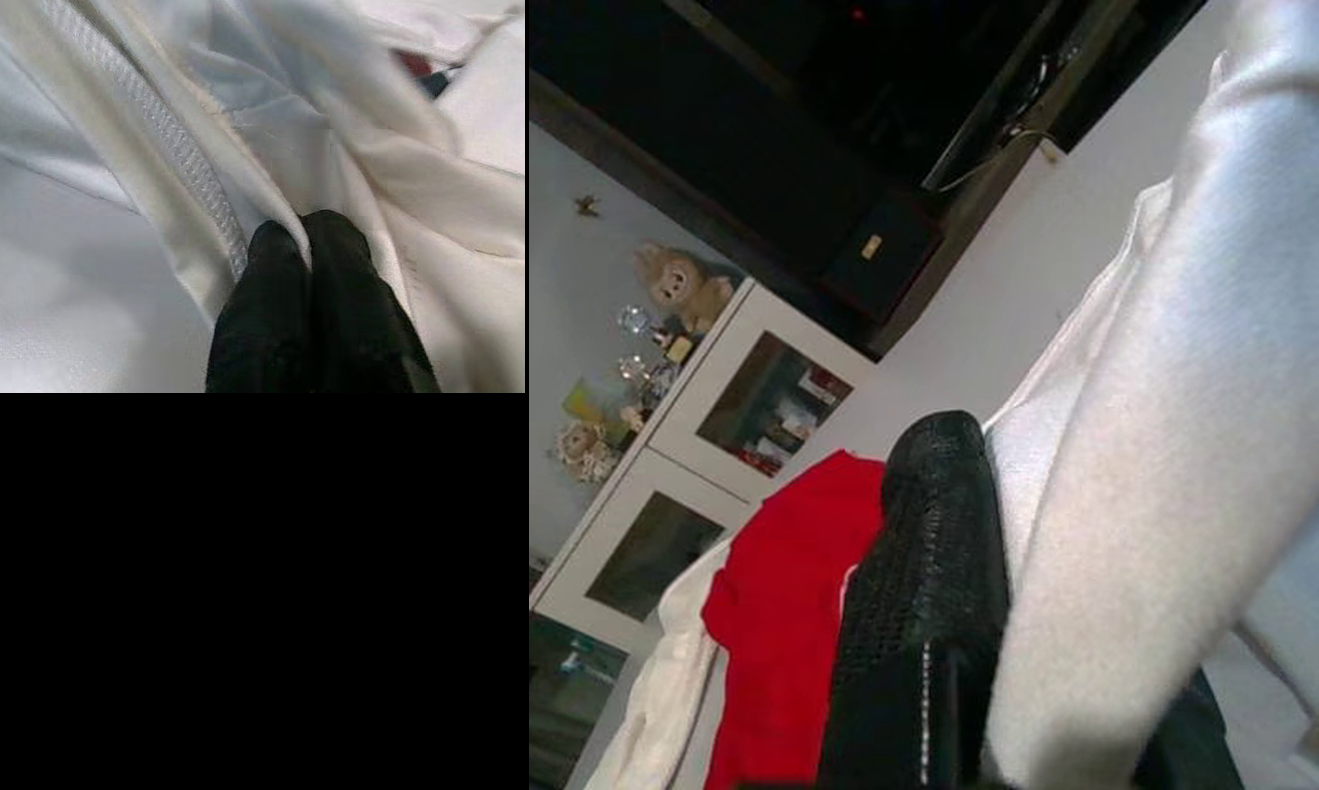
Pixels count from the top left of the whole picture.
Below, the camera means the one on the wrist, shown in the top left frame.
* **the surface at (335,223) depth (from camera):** 7.9 centimetres
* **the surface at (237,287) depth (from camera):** 6.7 centimetres
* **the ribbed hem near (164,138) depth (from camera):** 9.2 centimetres
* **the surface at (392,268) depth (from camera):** 8.1 centimetres
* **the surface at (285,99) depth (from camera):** 10.0 centimetres
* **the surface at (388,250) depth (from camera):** 8.3 centimetres
